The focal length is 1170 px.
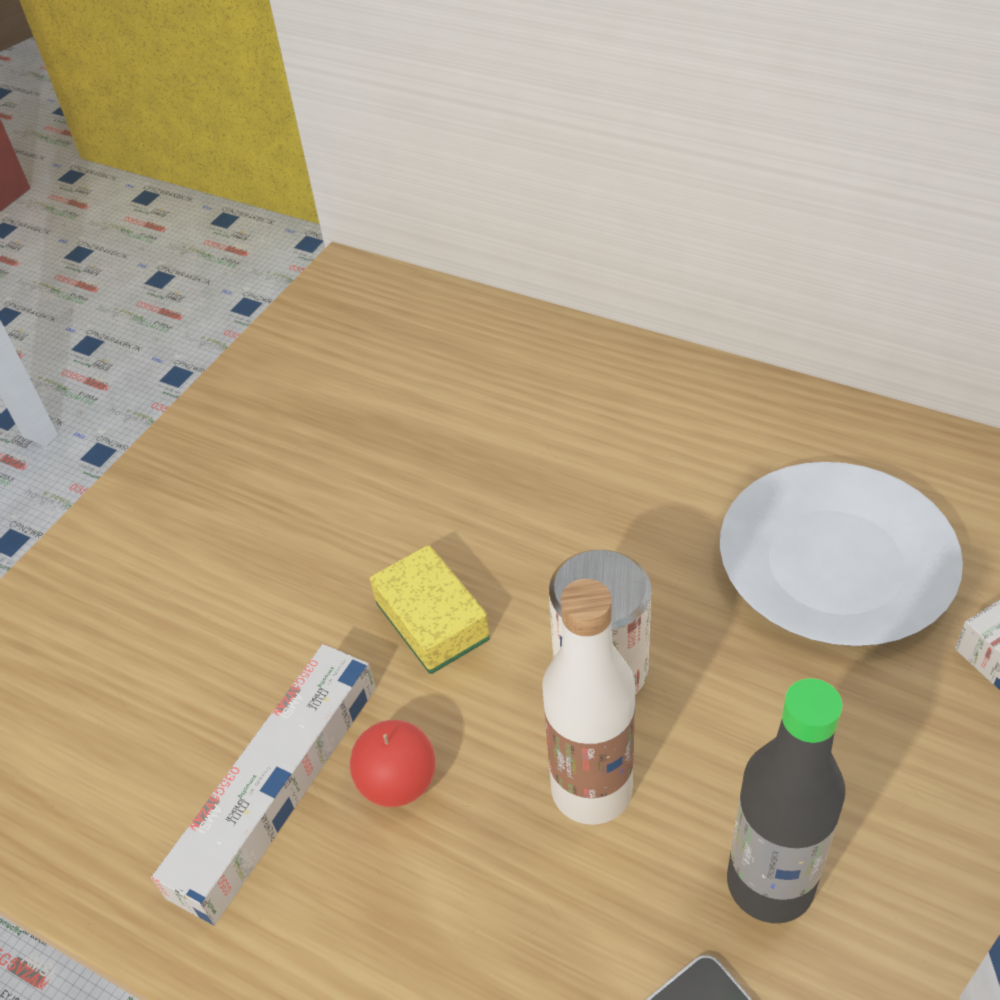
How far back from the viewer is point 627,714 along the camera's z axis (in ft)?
2.471

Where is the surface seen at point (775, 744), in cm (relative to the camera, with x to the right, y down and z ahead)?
(15.7, 14.0, 67.0)

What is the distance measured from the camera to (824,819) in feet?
2.240

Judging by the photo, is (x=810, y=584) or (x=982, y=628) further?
(x=810, y=584)

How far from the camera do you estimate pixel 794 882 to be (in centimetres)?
73.8

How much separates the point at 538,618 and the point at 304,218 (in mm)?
1864

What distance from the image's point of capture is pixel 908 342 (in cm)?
105.2

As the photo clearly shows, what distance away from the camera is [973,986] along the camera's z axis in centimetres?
71.9

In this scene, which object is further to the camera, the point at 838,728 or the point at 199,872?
the point at 838,728

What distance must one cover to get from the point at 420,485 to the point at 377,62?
0.410 meters

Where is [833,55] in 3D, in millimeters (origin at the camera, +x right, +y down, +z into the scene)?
(256, -341, 900)

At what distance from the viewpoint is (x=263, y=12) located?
88.80 inches

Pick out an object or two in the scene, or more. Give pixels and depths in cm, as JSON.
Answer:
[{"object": "box", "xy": [264, 785], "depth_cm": 84.1}, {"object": "sponge", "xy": [430, 609], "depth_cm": 93.5}]

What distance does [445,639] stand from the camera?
3.009 ft

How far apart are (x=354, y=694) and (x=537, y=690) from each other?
0.143 metres

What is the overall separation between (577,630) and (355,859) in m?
0.277

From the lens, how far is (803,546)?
991mm

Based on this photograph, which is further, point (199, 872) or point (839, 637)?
point (839, 637)
